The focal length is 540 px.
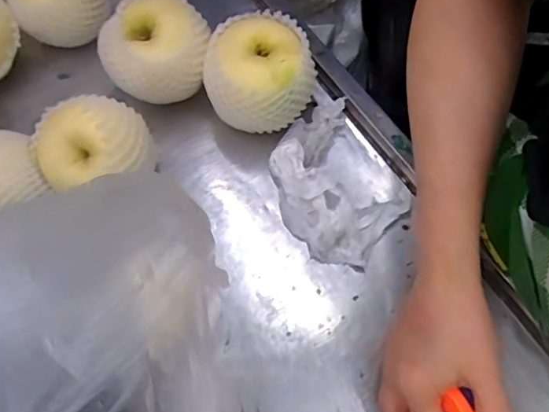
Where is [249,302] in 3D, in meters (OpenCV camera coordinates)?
(-0.021, 0.081, 0.468)

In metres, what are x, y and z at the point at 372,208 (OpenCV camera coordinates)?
(0.090, 0.002, 0.495)

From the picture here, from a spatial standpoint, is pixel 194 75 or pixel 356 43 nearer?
pixel 194 75

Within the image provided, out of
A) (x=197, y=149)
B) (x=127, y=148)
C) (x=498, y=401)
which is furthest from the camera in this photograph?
(x=197, y=149)

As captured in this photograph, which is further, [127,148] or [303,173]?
[303,173]

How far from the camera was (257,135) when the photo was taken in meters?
0.516

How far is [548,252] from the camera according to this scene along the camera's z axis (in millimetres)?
357

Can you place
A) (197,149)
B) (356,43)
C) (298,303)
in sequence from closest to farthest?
(298,303), (197,149), (356,43)

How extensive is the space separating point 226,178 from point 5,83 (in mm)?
241

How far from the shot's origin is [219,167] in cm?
51.0

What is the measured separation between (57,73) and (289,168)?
0.864 feet

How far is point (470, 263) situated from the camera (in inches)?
13.70

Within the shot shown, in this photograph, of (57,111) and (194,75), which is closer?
(57,111)

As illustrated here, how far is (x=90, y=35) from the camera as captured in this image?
0.528 meters

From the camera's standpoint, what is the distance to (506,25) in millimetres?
344

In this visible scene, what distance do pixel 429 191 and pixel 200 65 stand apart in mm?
240

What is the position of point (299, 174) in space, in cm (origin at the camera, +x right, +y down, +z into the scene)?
(2.2, -2.9, 47.9)

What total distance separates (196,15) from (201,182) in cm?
15.2

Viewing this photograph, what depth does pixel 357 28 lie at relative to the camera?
0.989 metres

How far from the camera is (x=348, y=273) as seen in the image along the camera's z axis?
479 millimetres

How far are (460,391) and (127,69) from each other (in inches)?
14.15

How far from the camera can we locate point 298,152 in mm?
489
